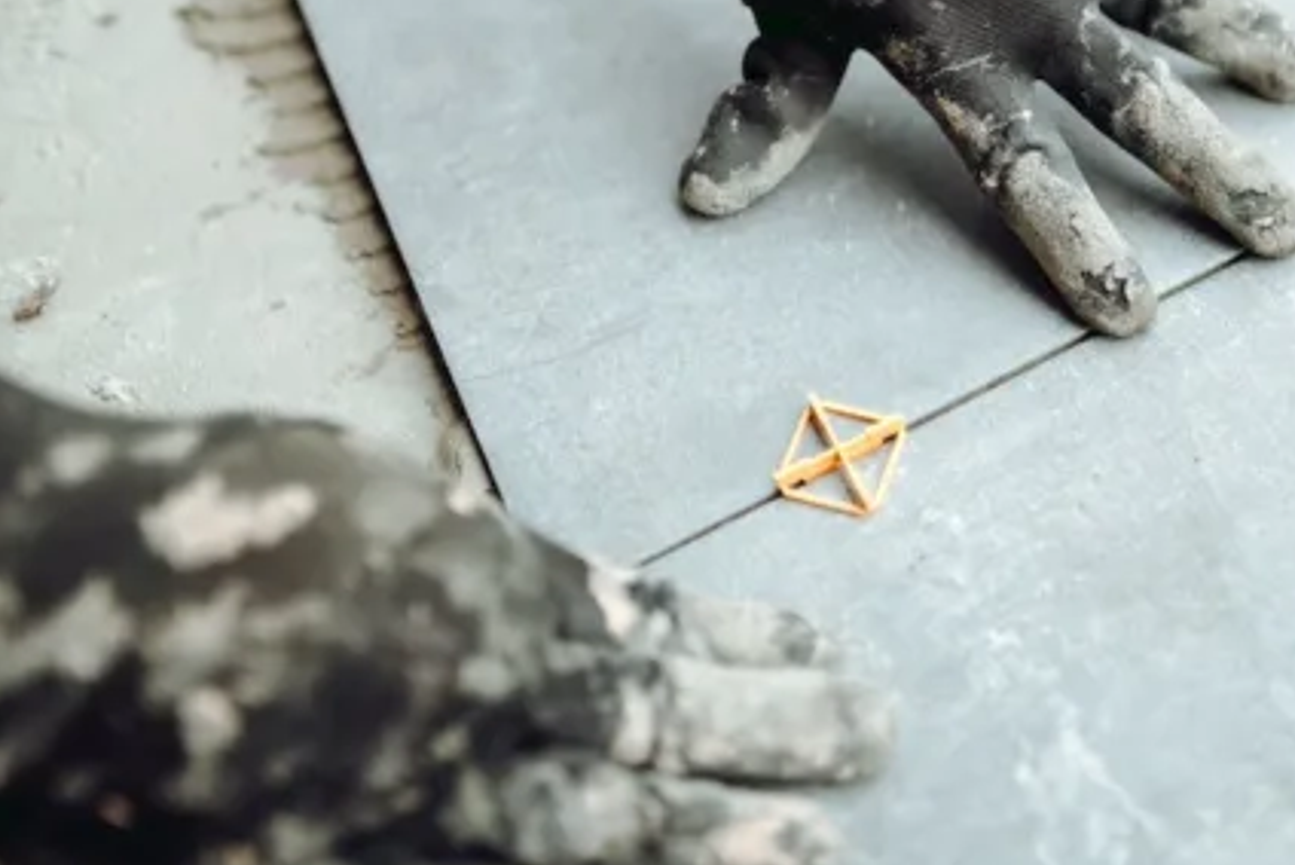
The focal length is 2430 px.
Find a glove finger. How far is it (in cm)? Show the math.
Pixel: (642, 829)
Edges: (450, 802), (835, 857)
Apparent span = √((835 − 450)² + (857 − 802)²) = 389 px
Physical span ≈ 8.6 cm
Depth = focal length × physical span ÷ apparent span = 2430 × 8.6 ÷ 389 = 53.7 cm
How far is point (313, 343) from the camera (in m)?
0.679
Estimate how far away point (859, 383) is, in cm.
64.3
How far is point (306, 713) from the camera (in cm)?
49.6
